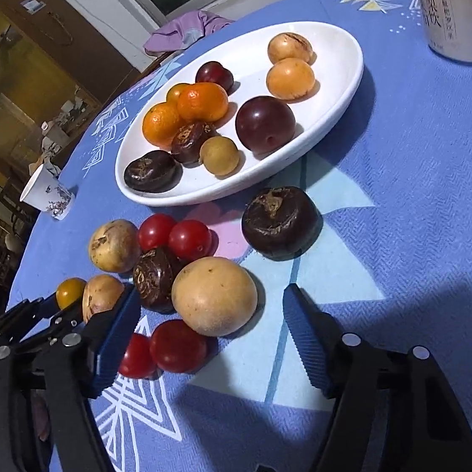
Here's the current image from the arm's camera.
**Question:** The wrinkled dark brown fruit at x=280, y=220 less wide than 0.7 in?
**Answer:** No

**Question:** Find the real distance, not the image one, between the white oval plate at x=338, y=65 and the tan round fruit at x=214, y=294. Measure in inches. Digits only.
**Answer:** 8

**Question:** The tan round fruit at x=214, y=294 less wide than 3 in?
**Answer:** Yes

